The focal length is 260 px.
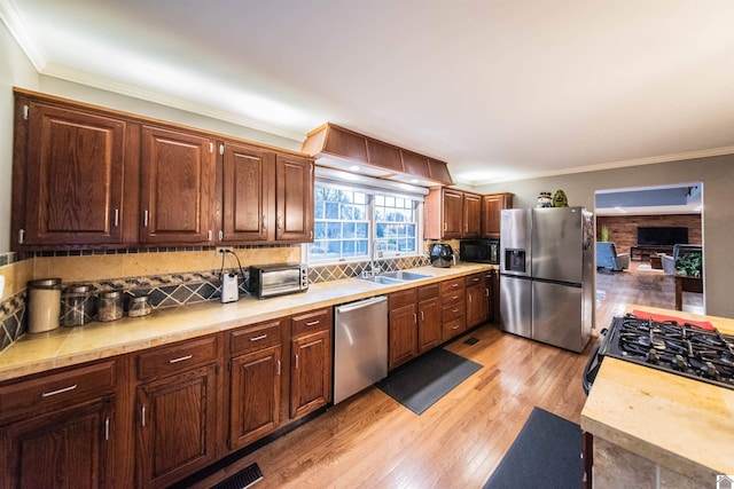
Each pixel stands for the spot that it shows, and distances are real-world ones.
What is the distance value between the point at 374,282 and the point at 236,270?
1.43m

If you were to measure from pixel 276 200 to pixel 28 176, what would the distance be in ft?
4.24

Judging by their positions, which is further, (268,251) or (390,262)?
(390,262)

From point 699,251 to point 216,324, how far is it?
6.96 metres

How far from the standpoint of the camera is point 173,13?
1.22 m

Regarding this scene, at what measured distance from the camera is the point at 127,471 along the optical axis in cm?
130

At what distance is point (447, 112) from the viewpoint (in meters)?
2.21

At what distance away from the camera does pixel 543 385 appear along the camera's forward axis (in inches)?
98.5

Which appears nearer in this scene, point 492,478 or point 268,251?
point 492,478

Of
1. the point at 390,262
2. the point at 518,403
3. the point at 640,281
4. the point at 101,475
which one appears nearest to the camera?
the point at 101,475

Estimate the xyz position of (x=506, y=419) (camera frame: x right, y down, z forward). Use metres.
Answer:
(1.10, 1.38, 2.05)

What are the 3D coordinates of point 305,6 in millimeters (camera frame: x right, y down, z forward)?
(-281, -1091, 1188)

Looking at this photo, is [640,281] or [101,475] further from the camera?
[640,281]

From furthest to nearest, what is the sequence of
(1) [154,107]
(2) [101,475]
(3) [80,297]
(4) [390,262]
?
1. (4) [390,262]
2. (1) [154,107]
3. (3) [80,297]
4. (2) [101,475]

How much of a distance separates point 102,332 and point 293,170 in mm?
1621

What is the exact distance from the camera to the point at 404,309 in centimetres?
270

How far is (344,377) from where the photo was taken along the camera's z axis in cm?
216

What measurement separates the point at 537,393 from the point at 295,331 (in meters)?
2.26

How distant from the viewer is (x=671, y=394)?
899mm

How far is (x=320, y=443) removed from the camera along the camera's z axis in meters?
1.81

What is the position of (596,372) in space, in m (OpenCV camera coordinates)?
(1.01, 0.57, 1.15)

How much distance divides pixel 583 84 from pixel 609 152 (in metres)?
2.02

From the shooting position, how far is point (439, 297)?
3150 millimetres
